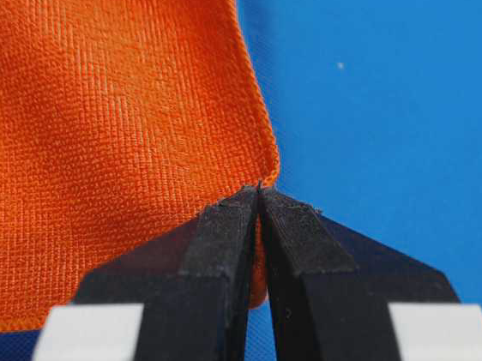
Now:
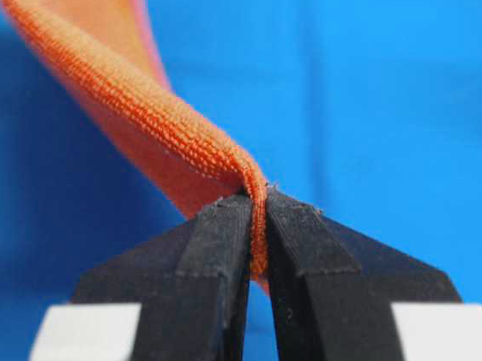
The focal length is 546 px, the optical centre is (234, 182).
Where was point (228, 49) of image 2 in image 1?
out of view
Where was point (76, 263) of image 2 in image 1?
out of view
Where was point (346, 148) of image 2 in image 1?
out of view
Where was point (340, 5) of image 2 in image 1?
out of view
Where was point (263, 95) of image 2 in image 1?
out of view
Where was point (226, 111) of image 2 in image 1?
out of view
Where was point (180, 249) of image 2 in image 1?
on the gripper
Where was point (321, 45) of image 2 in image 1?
out of view
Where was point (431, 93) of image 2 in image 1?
out of view
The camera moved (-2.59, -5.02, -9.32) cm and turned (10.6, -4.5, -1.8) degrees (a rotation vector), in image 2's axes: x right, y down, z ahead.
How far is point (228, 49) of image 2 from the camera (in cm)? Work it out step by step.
Same point in image 1: out of view, so can't triangulate
Depth ≈ 37.4 cm
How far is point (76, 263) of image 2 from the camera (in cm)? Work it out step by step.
Same point in image 1: out of view, so can't triangulate
Depth ≈ 30.5 cm
